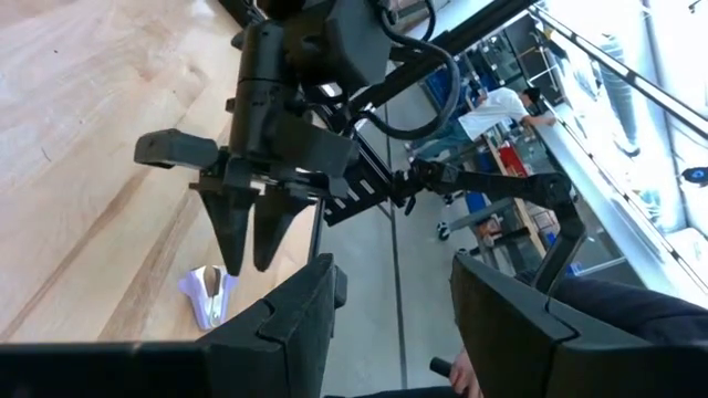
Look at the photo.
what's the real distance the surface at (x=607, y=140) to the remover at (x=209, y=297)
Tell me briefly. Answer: Roughly 18.2 ft in a straight line.
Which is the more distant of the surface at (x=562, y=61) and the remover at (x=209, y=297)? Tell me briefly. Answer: The surface at (x=562, y=61) lies farther out.
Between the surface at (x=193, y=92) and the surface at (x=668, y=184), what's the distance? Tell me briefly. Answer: That's roughly 18.4 ft.
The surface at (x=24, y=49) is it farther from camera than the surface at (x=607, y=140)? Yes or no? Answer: No
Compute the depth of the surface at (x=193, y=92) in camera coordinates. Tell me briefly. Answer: Around 1.5 ft.
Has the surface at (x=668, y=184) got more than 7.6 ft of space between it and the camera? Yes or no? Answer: Yes
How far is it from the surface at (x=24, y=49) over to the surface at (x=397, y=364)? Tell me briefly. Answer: I get 7.6 ft.
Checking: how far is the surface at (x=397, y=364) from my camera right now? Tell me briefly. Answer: I'd estimate 7.3 ft.
